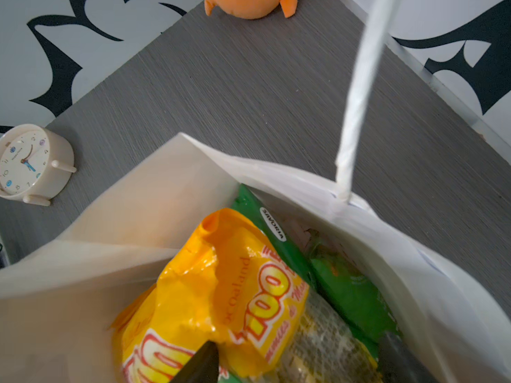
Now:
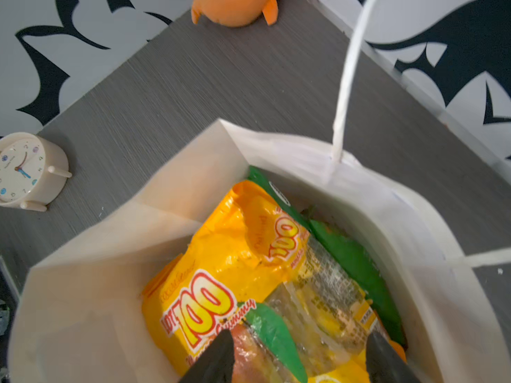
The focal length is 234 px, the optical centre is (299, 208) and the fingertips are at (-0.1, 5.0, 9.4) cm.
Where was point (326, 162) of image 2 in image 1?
[330, 200]
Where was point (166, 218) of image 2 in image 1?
[124, 249]
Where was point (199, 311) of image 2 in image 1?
[156, 377]
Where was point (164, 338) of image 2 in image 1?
out of view
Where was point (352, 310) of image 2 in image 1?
out of view
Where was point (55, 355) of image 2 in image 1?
out of view
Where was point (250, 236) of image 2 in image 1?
[219, 294]
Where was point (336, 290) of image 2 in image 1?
[344, 370]
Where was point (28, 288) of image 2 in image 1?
out of view
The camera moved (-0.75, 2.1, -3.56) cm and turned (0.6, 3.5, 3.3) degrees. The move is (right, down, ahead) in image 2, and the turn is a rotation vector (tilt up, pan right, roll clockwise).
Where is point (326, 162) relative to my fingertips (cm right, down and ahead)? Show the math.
In image 1: (330, 200)
Lens distortion: small
Corrected for the turn = (330, 200) rotated by (-0.6, -3.5, -3.3) degrees = (315, 201)
Shift in y = 201 - 162 = 39 px
Pixels from centre = 201 - 208 = -7 px
Depth = (focal length * move down - pixels from centre * move ahead) / shift = (234 * 2.1 - (-7) * (-3.56)) / 39 = (491.4 - 24.92) / 39 = 466.48 / 39 = 12.0 cm
Right of the camera = (x - centre x) * depth / focal length = (326 - 299) * 12.0 / 234 = 1.4 cm
Down from the camera = (y - centre y) * depth / focal length = (162 - 208) * 12.0 / 234 = -2.4 cm
Offset = (right, down, depth) - fingertips = (1.4, -2.4, 12.0) - (-0.1, 5.0, 9.4) = (1.5, -7.4, 2.6) cm
Between the fingers? no
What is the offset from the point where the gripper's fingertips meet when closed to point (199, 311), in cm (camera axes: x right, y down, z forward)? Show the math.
In image 1: (156, 377)
Lens distortion: small
Corrected for the turn = (156, 377) rotated by (-0.6, -3.5, -3.3) degrees = (145, 396)
Shift in y = 396 - 311 = 85 px
Pixels from centre = 396 - 208 = 188 px
Depth = (focal length * move down - pixels from centre * move ahead) / shift = (234 * 2.1 - 188 * (-3.56)) / 85 = (491.4 - (-669.28)) / 85 = 1160.68 / 85 = 13.7 cm
Right of the camera ≈ -5.8 cm
Down from the camera ≈ 5.6 cm
Offset = (right, down, depth) - fingertips = (-5.8, 5.6, 13.7) - (-0.1, 5.0, 9.4) = (-5.7, 0.6, 4.3) cm
Between the fingers? no
